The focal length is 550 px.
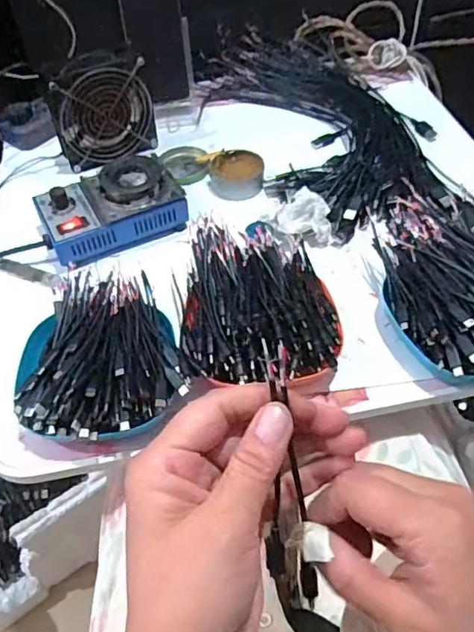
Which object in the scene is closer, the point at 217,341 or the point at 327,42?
the point at 217,341

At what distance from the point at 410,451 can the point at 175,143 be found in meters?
0.492

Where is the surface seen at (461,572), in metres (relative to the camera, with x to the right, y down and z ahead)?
(0.096, 0.109, 0.229)

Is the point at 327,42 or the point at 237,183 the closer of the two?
the point at 237,183

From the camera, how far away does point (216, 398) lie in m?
0.239

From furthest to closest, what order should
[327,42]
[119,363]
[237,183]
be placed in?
[327,42] > [237,183] > [119,363]

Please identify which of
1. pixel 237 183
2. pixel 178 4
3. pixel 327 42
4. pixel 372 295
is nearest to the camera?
pixel 372 295

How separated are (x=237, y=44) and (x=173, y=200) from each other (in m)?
0.352

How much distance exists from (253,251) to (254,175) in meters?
0.164

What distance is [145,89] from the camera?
671 mm

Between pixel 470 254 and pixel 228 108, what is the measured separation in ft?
1.372

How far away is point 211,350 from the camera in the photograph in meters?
0.460

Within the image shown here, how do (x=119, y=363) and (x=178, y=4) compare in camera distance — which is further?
(x=178, y=4)

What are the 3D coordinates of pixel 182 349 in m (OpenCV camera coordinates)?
(-0.046, 0.029, 0.461)

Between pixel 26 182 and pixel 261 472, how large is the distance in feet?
1.924

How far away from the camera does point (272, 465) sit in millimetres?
226

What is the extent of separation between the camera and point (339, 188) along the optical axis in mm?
639

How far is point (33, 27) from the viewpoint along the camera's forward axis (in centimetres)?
71.9

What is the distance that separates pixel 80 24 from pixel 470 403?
83.5 cm

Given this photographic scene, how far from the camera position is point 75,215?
22.84 inches

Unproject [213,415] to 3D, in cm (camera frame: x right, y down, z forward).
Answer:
(-1.0, 4.3, 23.5)

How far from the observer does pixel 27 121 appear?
0.732 m

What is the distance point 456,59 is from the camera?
43.02 inches
